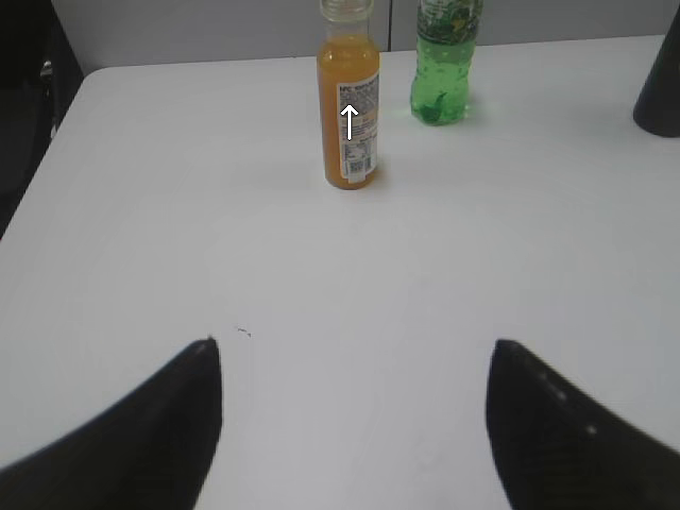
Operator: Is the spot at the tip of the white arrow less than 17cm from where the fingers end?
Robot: no
